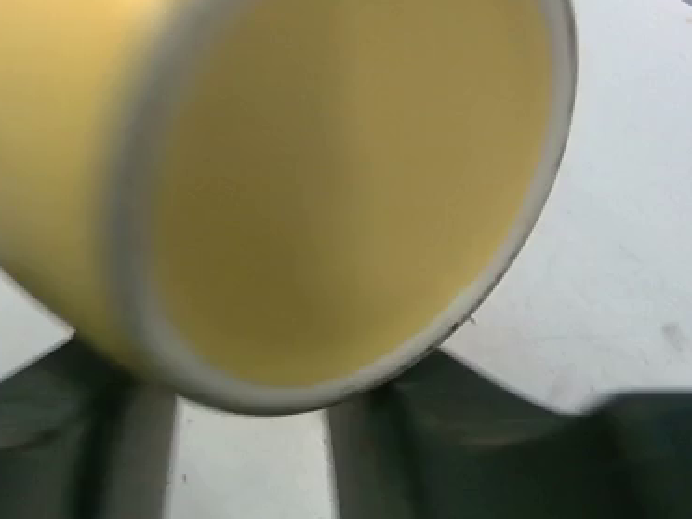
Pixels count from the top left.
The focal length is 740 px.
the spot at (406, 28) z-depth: 65 millimetres
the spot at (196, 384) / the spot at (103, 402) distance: 14 millimetres
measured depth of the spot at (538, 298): 532 millimetres
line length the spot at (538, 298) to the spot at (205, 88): 496 millimetres
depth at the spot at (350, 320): 80 millimetres
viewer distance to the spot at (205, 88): 60 millimetres
